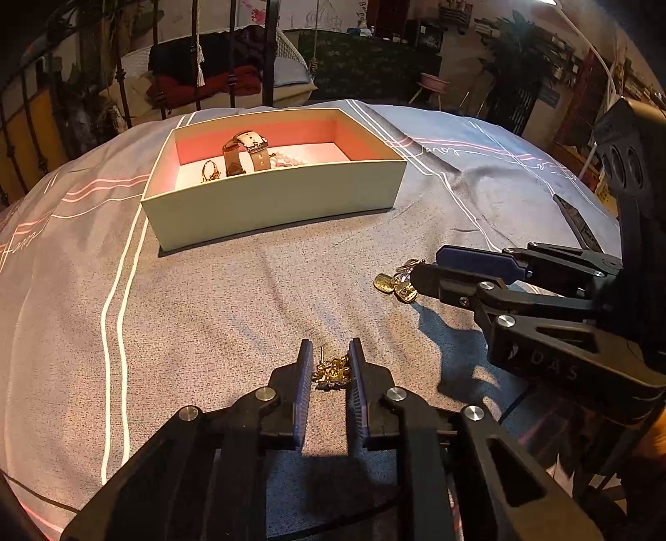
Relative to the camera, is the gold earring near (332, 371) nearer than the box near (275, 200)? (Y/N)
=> Y
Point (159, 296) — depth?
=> 0.131 m
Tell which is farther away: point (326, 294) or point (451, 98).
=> point (451, 98)
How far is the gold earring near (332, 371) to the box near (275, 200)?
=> 0.117 m
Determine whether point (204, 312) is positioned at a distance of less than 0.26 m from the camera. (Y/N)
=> Y
